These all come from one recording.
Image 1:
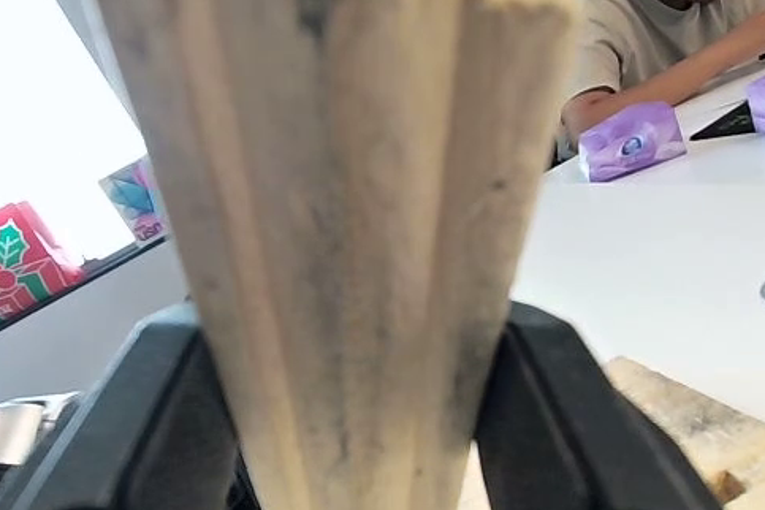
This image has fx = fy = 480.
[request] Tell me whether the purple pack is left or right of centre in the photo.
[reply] right
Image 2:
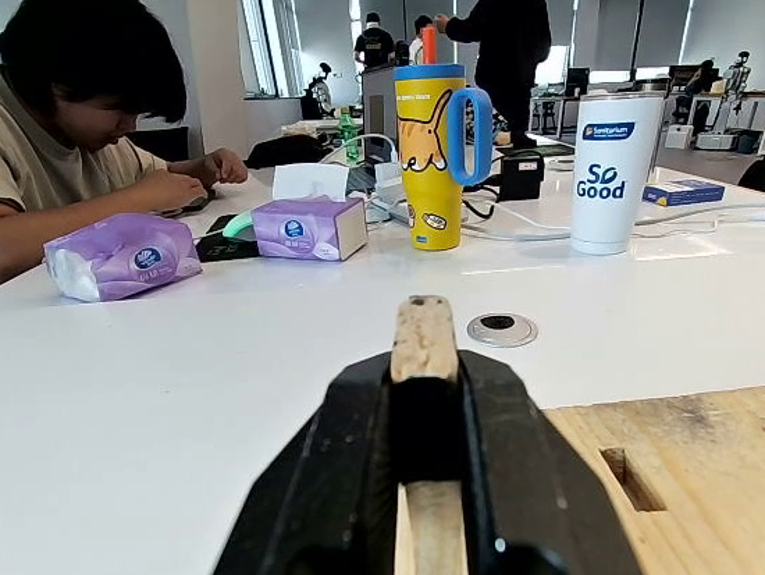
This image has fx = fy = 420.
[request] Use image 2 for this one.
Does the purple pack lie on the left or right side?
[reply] left
